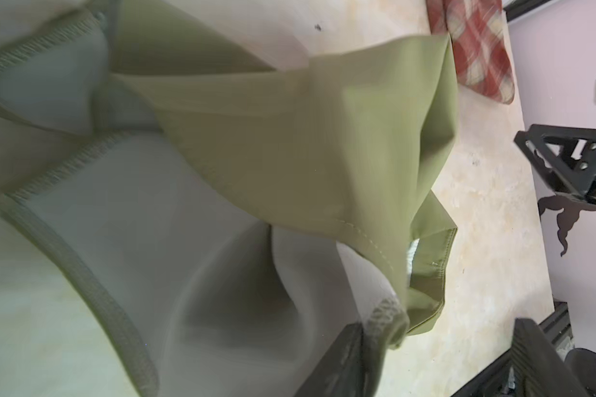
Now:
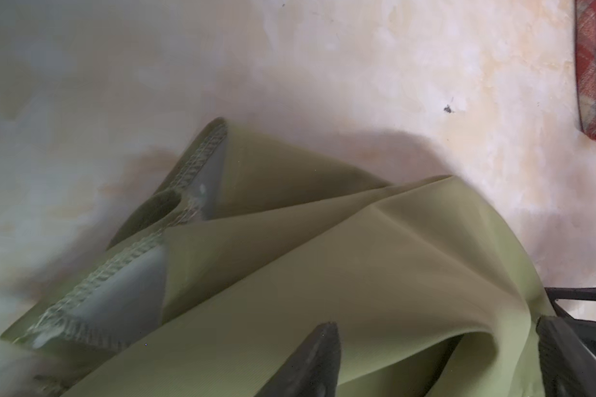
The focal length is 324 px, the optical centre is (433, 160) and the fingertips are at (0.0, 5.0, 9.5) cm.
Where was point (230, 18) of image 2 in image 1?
out of view
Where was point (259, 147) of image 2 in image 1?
[150, 5]
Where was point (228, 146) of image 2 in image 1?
out of view
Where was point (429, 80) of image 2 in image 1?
[299, 2]
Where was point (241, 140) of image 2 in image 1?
out of view
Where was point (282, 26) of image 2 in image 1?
out of view
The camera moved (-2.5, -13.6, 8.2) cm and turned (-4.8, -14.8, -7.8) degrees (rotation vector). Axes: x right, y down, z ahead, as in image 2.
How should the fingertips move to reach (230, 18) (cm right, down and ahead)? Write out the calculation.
In image 1: out of view, so can't triangulate
Depth ≈ 18.1 cm
Right of the camera ≈ -11.4 cm
Down from the camera ≈ -7.5 cm
From the fingertips = (right, down, depth) - fingertips = (-11.4, -7.5, 18.1) - (0.0, 5.0, 9.5) = (-11.4, -12.5, 8.6) cm
Between the fingers? no
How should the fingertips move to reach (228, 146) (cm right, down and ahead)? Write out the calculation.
In image 1: out of view, so can't triangulate
Depth ≈ 16.5 cm
Right of the camera = (x - centre x) · depth / focal length = (228 - 433) · 16.5 / 324 = -10.4 cm
Down from the camera = (y - centre y) · depth / focal length = (146 - 160) · 16.5 / 324 = -0.7 cm
From the fingertips = (right, down, depth) - fingertips = (-10.4, -0.7, 16.5) - (0.0, 5.0, 9.5) = (-10.4, -5.7, 7.0) cm
Between the fingers? no
